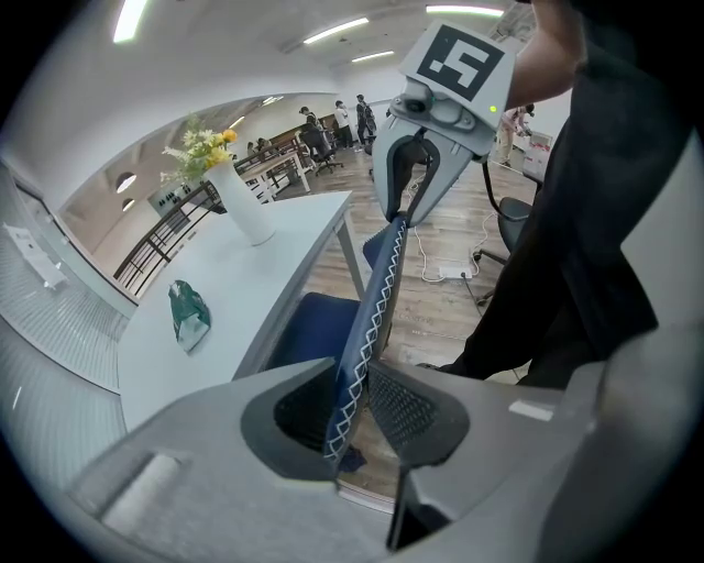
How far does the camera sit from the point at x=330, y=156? 3.32 m
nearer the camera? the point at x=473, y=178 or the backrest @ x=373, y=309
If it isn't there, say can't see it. the backrest @ x=373, y=309
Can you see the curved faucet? no
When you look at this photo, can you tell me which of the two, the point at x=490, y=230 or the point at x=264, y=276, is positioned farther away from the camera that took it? the point at x=490, y=230
